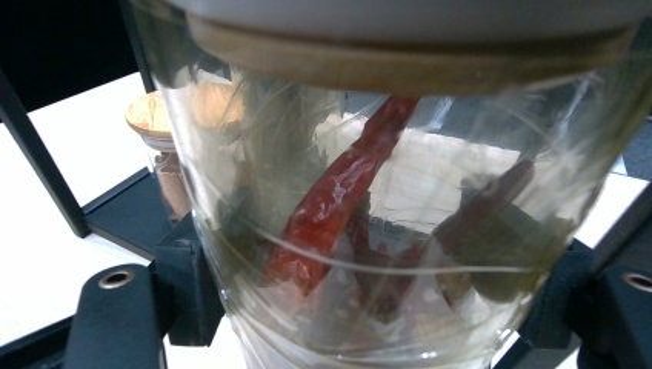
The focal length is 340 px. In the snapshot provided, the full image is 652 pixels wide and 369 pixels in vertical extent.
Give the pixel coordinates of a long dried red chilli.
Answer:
(339,208)

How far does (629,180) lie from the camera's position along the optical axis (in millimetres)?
331

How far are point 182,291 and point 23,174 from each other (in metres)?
0.364

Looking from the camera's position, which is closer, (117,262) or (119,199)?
(117,262)

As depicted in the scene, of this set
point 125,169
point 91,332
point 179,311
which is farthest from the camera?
point 125,169

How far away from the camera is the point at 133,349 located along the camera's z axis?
4.8 centimetres

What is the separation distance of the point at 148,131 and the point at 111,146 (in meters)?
0.221

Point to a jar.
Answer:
(385, 214)

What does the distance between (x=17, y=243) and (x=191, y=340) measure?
0.275 m

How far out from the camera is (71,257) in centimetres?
24.5

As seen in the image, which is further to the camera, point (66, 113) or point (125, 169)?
point (66, 113)

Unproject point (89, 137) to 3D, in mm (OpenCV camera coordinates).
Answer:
(-268, -53, 377)

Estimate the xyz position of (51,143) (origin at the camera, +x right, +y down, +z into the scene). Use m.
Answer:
(-0.301, -0.044, 0.364)

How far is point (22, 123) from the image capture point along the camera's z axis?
199 millimetres

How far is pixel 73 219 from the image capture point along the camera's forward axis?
0.247 meters

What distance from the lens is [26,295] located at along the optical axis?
0.220 meters

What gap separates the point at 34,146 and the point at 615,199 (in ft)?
1.529

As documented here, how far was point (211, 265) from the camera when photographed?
7.6cm

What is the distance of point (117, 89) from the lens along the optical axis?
0.481m
